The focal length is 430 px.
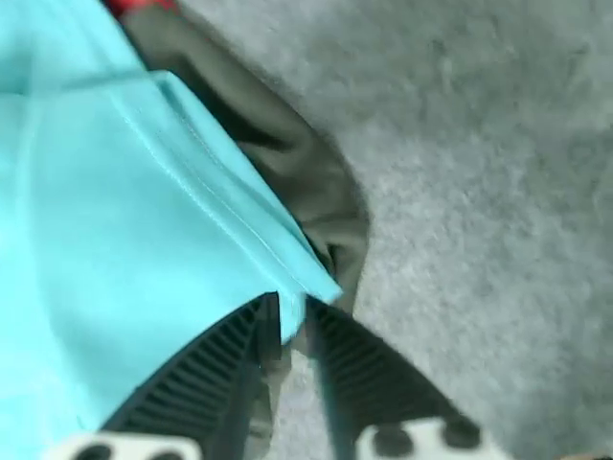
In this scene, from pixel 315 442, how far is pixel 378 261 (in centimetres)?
10.7

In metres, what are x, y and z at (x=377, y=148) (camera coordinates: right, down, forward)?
(0.032, -0.036, 0.190)

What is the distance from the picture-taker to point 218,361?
99mm

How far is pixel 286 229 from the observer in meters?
0.168

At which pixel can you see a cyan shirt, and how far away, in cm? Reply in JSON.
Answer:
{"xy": [116, 212], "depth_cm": 14.7}

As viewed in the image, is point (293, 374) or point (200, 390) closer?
point (200, 390)

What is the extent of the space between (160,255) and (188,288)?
0.015 m

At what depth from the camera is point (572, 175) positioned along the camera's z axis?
184 mm

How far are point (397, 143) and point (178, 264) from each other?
105 mm

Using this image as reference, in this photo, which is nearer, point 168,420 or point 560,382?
point 168,420

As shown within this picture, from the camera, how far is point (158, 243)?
15.0 cm

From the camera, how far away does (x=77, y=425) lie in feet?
0.475

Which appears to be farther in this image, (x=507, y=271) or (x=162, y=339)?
(x=507, y=271)

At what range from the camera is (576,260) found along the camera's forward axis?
19.3 centimetres

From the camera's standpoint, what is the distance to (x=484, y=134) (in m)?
0.184

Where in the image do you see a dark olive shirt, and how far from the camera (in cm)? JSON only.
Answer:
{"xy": [316, 192], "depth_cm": 18.1}

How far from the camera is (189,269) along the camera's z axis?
151 mm

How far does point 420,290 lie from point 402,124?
0.077 meters

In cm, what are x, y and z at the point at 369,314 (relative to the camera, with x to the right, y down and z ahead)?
(3.1, 4.1, 21.0)
